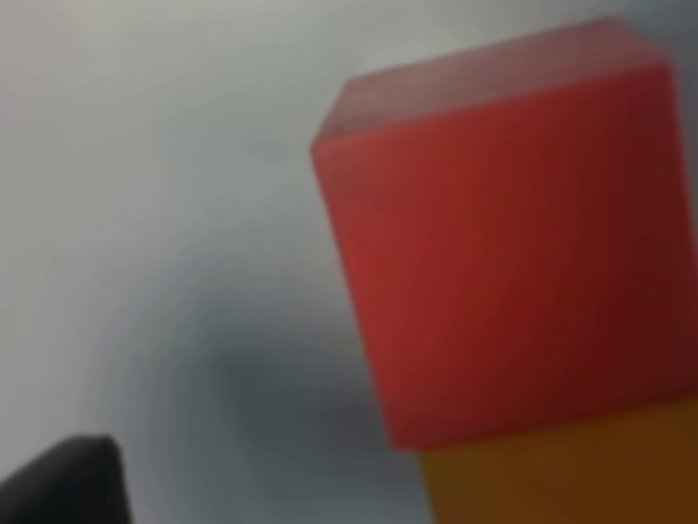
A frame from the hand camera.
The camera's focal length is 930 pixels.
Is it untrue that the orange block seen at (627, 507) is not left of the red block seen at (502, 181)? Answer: No.
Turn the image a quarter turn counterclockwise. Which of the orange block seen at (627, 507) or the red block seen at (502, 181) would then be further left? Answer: The red block.
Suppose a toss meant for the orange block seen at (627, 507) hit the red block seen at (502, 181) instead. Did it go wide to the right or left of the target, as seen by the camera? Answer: Left.
